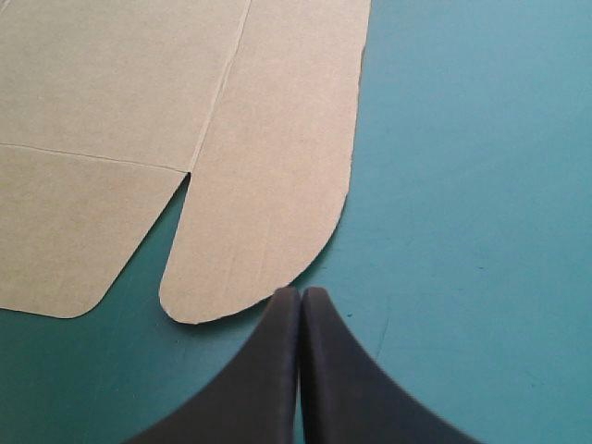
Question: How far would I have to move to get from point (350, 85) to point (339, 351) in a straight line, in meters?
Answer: 0.252 meters

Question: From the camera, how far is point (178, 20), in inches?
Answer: 13.4 inches

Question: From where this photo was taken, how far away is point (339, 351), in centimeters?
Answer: 8.7 centimeters

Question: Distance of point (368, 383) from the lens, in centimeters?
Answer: 7.6 centimeters

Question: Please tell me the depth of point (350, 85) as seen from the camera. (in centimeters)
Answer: 31.2 centimeters

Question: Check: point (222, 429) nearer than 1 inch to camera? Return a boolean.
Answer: false

